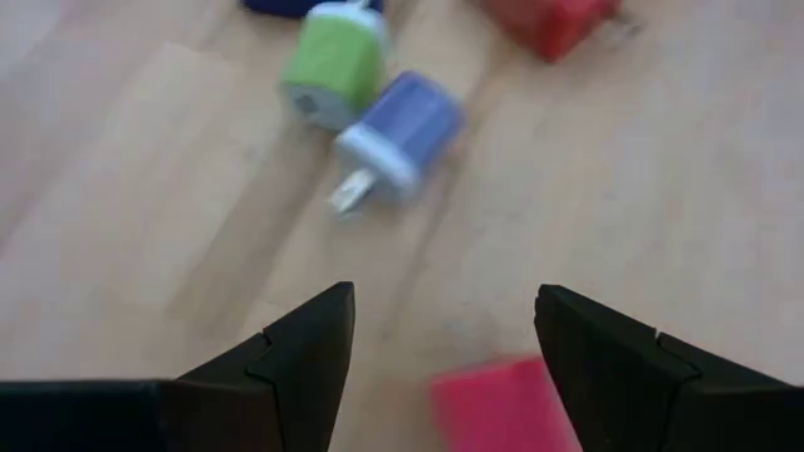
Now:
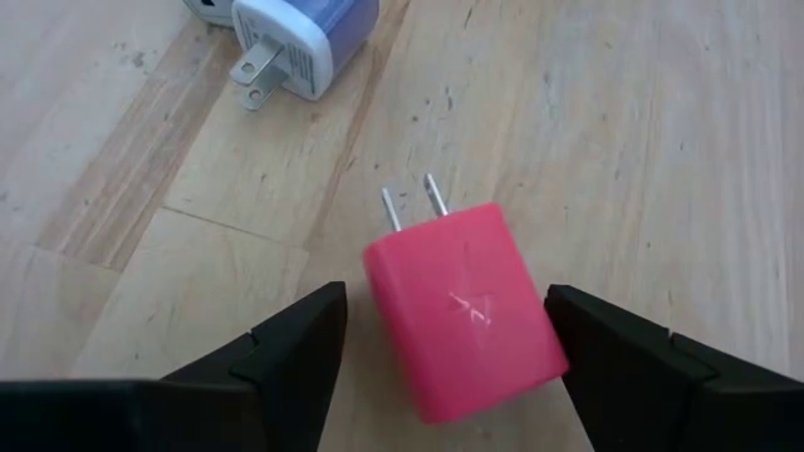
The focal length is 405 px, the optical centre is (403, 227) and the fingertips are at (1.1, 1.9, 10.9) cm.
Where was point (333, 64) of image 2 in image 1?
[418, 183]
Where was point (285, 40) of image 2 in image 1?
[381, 172]
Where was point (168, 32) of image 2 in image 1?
[275, 125]
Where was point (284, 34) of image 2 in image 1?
[381, 169]
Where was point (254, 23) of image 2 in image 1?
[357, 157]
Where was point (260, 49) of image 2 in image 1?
[358, 176]
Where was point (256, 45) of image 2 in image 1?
[356, 173]
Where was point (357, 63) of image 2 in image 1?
[438, 172]
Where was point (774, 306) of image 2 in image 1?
out of view
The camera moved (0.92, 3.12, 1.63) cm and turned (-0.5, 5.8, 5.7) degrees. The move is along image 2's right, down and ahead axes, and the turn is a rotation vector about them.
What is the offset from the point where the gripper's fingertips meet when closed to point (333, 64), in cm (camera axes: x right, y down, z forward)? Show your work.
In image 1: (418, 183)
Lens distortion: small
Corrected for the turn = (418, 183) rotated by (0.5, -5.8, -5.7) degrees = (372, 180)
Disparity in y = 180 - 64 = 116 px
Pixels from centre = 180 - 227 = -47 px
Depth = (focal length * move down - pixels from centre * move ahead) / disparity = (405 * 3.12 - (-47) * 1.63) / 116 = (1263.6 - (-76.61)) / 116 = 1340.21 / 116 = 11.6 cm
Right of the camera = (x - centre x) * depth / focal length = (333 - 403) * 11.6 / 405 = -2.0 cm
Down from the camera = (y - centre y) * depth / focal length = (64 - 227) * 11.6 / 405 = -4.7 cm
From the fingertips = (right, down, depth) - fingertips = (-2.0, -4.7, 11.6) - (1.1, 1.9, 10.9) = (-3.1, -6.6, 0.7) cm
If I closed now, would that point be between the fingertips? no
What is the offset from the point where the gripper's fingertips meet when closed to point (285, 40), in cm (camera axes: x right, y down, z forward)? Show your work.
In image 1: (381, 172)
Lens distortion: small
Corrected for the turn = (381, 172) rotated by (0.5, -5.8, -5.7) degrees = (334, 172)
Disparity in y = 172 - 40 = 132 px
Pixels from centre = 172 - 227 = -55 px
Depth = (focal length * move down - pixels from centre * move ahead) / disparity = (405 * 3.12 - (-55) * 1.63) / 132 = (1263.6 - (-89.65)) / 132 = 1353.25 / 132 = 10.3 cm
Right of the camera = (x - centre x) * depth / focal length = (285 - 403) * 10.3 / 405 = -3.0 cm
Down from the camera = (y - centre y) * depth / focal length = (40 - 227) * 10.3 / 405 = -4.8 cm
From the fingertips = (right, down, depth) - fingertips = (-3.0, -4.8, 10.3) - (1.1, 1.9, 10.9) = (-4.1, -6.7, -0.6) cm
If I closed now, would that point be between the fingertips? no
